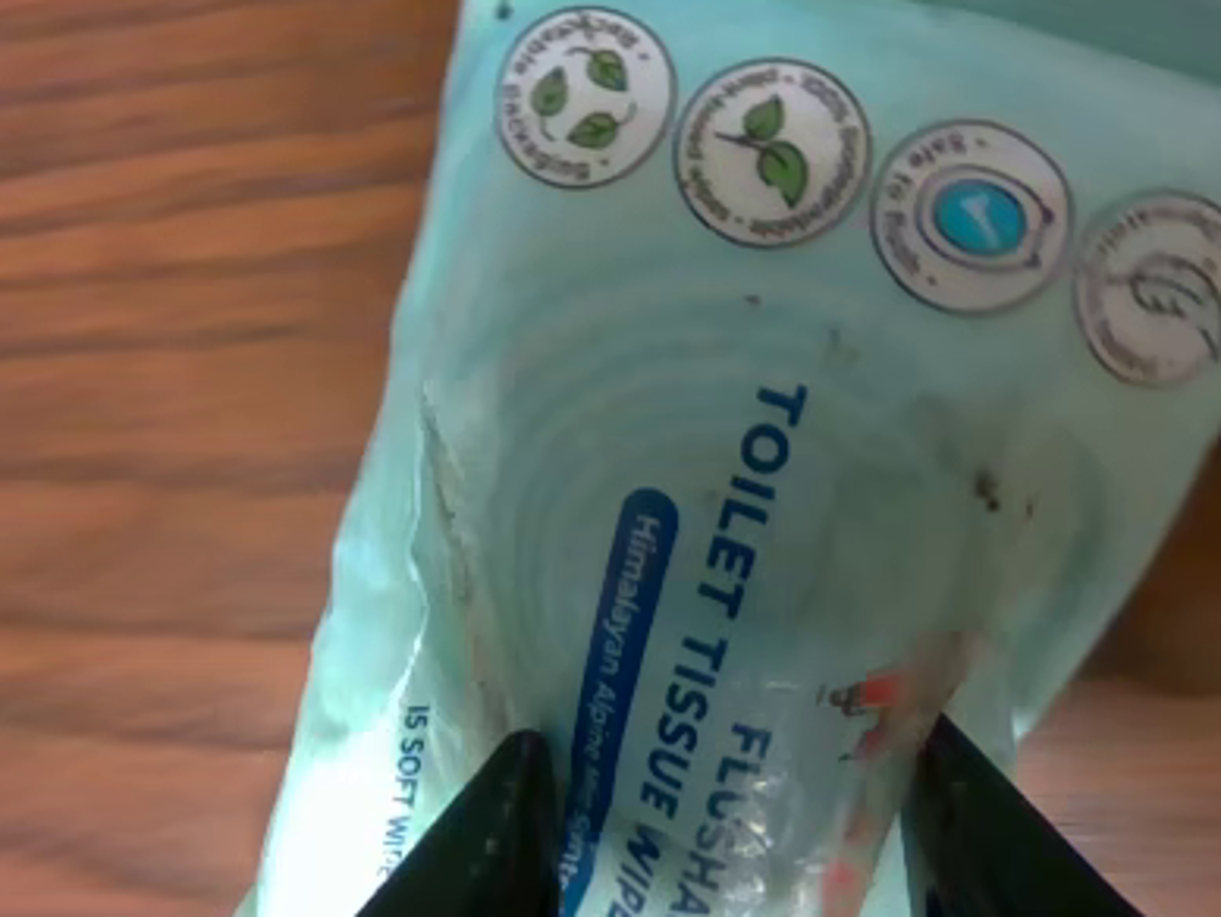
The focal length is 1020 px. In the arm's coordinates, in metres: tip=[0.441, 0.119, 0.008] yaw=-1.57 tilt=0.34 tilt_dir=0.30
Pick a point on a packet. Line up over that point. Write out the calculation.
Packet: pixel (908, 155)
Spot straight below the gripper: (704, 812)
Gap right in the image ≈ 0.018 m
Gap up in the image ≈ 0.061 m
Image right, in the arm's axes = (cos(yaw), sin(yaw)) = (cos(-1.57), sin(-1.57)) = (0.001, -1.000)
Image up, in the arm's axes = (-sin(yaw), cos(yaw)) = (1.000, 0.001)
Move = gap right × image right + gap up × image up = 0.018 × (0.001, -1.000) + 0.061 × (1.000, 0.001) = (0.061, -0.018) m
Goal = tip + move = (0.441, 0.119) + (0.061, -0.018) = (0.502, 0.101) m
Distance to move = √(0.061² + (-0.018)²) = 0.064 m
Lined up to begin with (within 0.02 m)? 0.064 ≥ 0.02, so no
